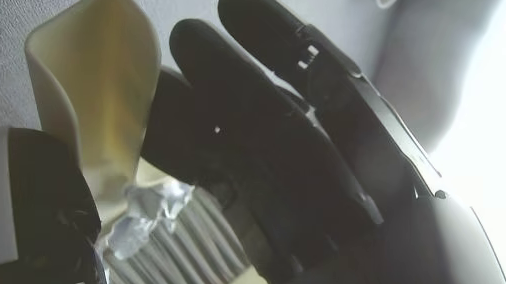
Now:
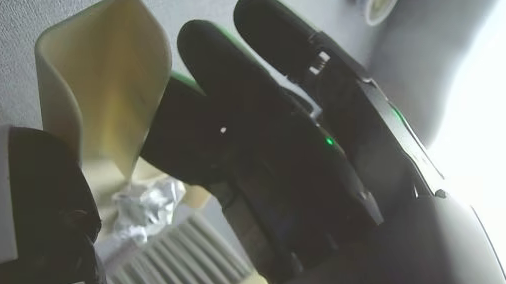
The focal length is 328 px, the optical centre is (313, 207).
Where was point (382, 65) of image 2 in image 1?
[394, 50]
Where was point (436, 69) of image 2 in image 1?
[451, 52]
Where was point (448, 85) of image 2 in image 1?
[464, 68]
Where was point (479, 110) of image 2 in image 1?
[497, 93]
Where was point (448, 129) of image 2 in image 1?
[464, 114]
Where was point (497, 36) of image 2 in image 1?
out of view
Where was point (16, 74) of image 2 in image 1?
[24, 71]
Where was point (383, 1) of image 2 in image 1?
out of view
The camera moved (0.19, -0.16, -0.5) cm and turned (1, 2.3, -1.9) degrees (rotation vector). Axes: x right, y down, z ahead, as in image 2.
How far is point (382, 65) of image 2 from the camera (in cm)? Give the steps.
Match in image 1: (394, 50)
Lens distortion: small
Without the rotation = (394, 50) rotated by (-1, -2.3, 1.9) degrees = (385, 61)
Disparity in y = 61 - 65 = -4 px, too small to triangulate
Estimated depth: about 38.2 cm
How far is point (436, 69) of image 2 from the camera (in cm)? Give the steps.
Match in image 1: (451, 52)
Lens distortion: small
Without the rotation = (451, 52) rotated by (-1, -2.3, 1.9) degrees = (440, 66)
Disparity in x = 440 - 436 = 4 px, too small to triangulate
Estimated depth: about 34.9 cm
